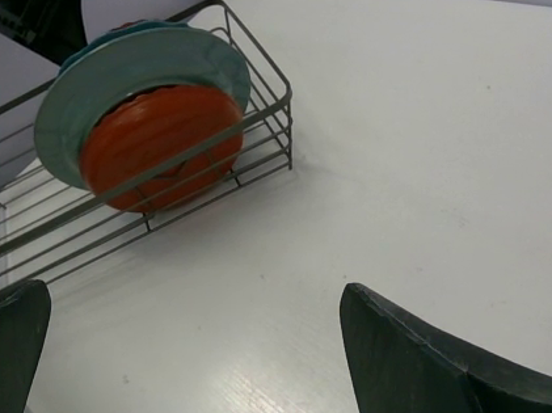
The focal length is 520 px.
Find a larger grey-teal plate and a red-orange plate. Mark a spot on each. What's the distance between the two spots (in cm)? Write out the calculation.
Larger grey-teal plate: at (176, 55), depth: about 43.8 cm
Red-orange plate: at (164, 121), depth: about 45.0 cm
Gap across the image: about 5.5 cm
Depth gap = 45.0 - 43.8 = 1.2 cm
Straight-line distance = sqrt(gap across the image^2 + depth gap^2) = sqrt(5.5^2 + 1.2^2) = 5.6 cm
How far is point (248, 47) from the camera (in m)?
0.735
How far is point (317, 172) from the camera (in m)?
0.549
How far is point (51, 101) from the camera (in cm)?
43.4
